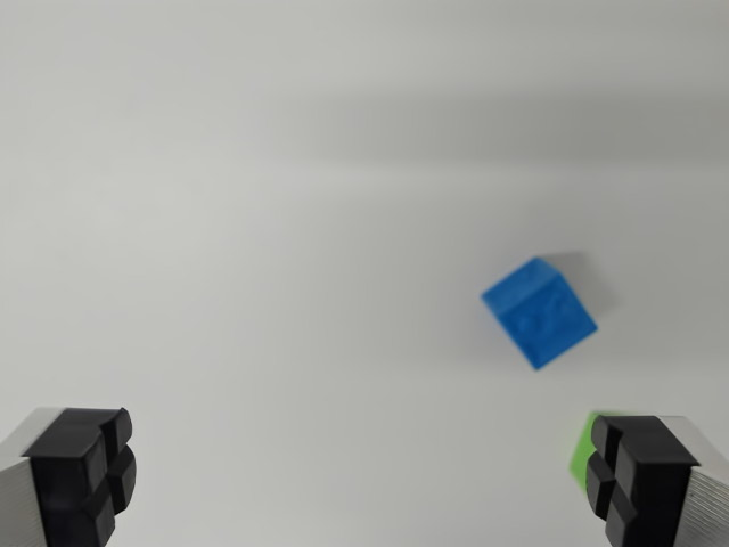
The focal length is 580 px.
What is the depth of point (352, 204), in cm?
44.1
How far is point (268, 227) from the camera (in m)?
0.44
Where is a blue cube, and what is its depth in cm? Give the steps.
Pixel: (532, 302)
Edge pixels: (512, 272), (565, 349)
Size in the image = √((565 − 512)² + (349 − 272)²) = 93 px
True size ≈ 7.0 cm
Distance = focal length × true size / size in the image = 580 × 7.0 / 93 = 43.7 cm
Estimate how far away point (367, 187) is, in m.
0.44
